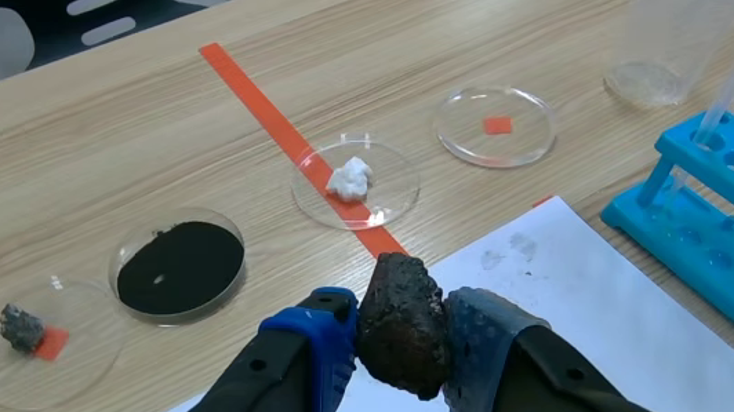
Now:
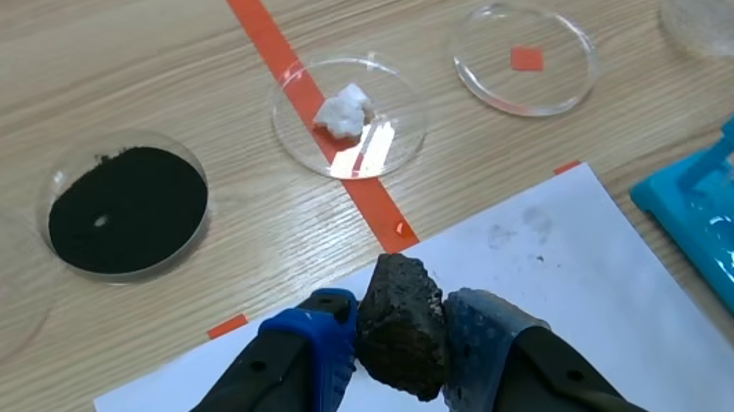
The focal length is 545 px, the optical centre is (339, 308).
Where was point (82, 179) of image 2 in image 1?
[142, 250]
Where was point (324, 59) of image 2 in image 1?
[331, 144]
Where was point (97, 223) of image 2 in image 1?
[155, 281]
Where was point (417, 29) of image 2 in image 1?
[404, 114]
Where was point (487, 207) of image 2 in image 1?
[478, 239]
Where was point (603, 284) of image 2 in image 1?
[587, 289]
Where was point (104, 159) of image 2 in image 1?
[159, 233]
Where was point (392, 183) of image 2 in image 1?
[395, 229]
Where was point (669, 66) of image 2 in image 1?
[620, 118]
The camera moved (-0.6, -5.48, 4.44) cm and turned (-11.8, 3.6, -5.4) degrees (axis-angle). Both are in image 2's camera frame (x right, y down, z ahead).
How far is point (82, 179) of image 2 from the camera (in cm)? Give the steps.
Match in image 1: (142, 250)
Lens distortion: small
With the camera's turn undone = (142, 250) rotated by (11.8, -3.6, 5.4) degrees = (104, 107)
Shift in y = 107 - 179 = -72 px
Pixels from centre = 107 - 308 = -201 px
Depth = (focal length × move down - pixels from centre × move ahead) / shift = (545 × (-5.48) - (-201) × 4.44) / (-72) = (-2986.6 - (-892.44)) / (-72) = -2094.16 / (-72) = 29.1 cm
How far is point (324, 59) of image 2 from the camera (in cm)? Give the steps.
Match in image 1: (331, 144)
Lens distortion: small
With the camera's turn undone = (331, 144) rotated by (11.8, -3.6, 5.4) degrees = (317, 9)
Shift in y = 9 - 59 = -50 px
Pixels from centre = 9 - 308 = -299 px
Depth = (focal length × move down - pixels from centre × move ahead) / shift = (545 × (-5.48) - (-299) × 4.44) / (-50) = (-2986.6 - (-1327.56)) / (-50) = -1659.04 / (-50) = 33.2 cm
